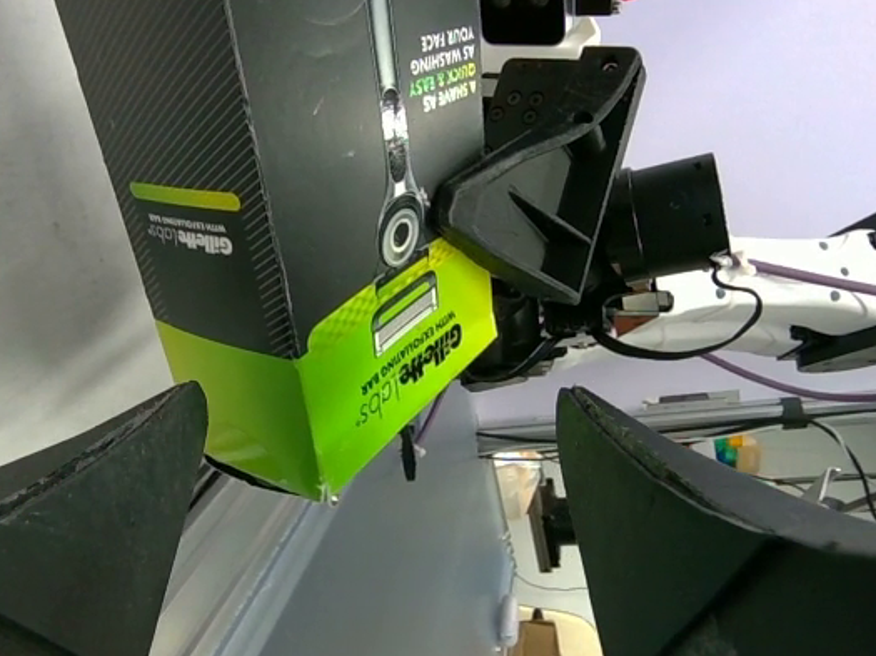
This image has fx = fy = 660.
how much distance between gripper fingers and the black-and-lime-green razor box at (277, 162)
I need it in inches. No need to be exact.
Answer:
roughly 2 in
